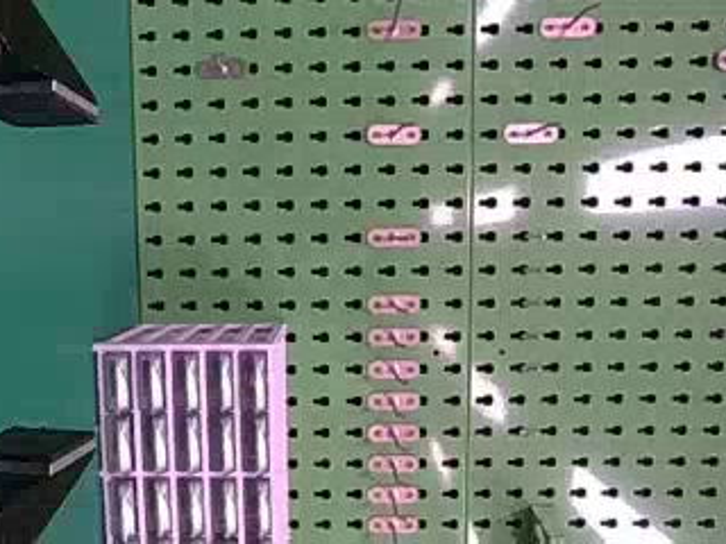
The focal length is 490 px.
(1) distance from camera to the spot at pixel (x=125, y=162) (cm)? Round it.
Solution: 67 cm
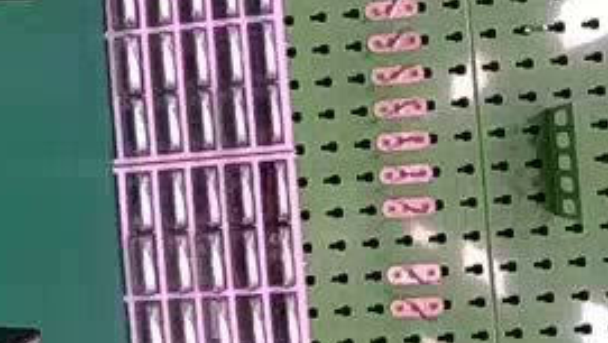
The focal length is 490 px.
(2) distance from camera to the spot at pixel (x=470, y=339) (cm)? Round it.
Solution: 74 cm
